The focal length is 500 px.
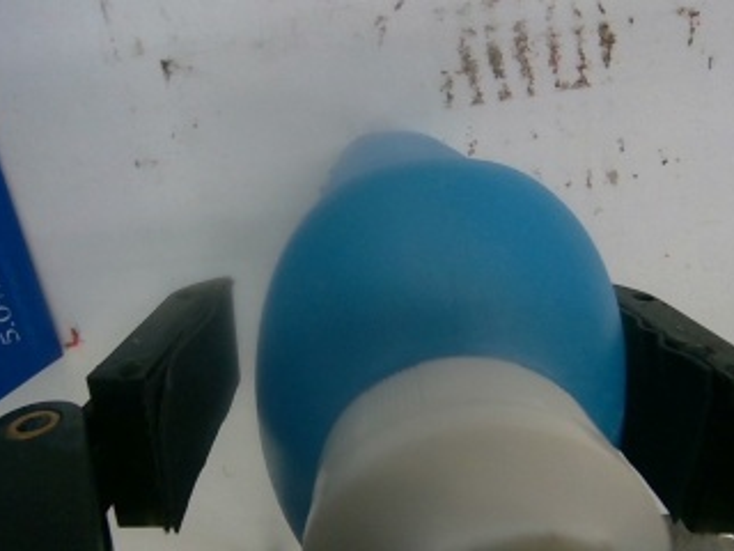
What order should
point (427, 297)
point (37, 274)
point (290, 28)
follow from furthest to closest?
1. point (37, 274)
2. point (290, 28)
3. point (427, 297)

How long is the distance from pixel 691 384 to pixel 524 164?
156 mm

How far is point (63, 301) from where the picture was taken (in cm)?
23.3

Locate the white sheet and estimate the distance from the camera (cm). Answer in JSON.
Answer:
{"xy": [214, 138], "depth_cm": 21.3}

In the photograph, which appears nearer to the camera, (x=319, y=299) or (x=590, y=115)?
(x=319, y=299)

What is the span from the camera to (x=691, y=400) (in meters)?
0.08

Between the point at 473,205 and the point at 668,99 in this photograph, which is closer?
the point at 473,205

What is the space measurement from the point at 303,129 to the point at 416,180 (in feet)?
0.48

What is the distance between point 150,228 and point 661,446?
0.21m

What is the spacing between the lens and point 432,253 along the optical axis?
2.86 inches

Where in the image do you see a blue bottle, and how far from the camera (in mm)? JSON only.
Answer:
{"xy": [436, 311], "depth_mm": 70}

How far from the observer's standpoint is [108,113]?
0.21 metres

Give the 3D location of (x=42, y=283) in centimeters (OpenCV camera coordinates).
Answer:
(-15.4, 0.4, 23.1)

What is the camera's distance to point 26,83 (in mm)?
207

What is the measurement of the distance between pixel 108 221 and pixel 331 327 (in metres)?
0.19

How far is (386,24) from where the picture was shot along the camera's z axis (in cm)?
20.1

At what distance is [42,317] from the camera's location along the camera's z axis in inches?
8.99

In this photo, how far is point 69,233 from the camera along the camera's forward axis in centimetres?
22.4

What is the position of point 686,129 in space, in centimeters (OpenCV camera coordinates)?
(13.6, -6.2, 21.3)
